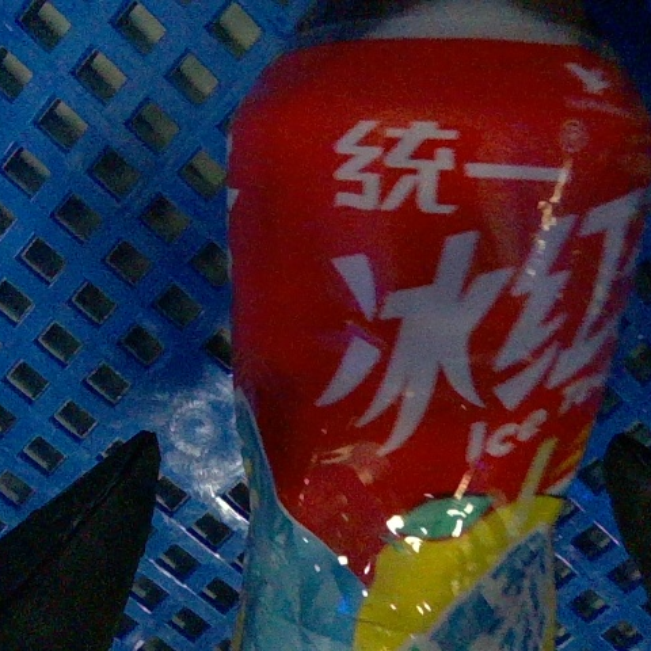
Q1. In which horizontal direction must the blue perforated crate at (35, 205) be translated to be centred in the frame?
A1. Right.

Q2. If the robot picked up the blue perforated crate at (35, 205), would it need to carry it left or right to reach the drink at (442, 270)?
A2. Right.

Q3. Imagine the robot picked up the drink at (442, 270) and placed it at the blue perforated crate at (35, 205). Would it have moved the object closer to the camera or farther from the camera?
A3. Farther.

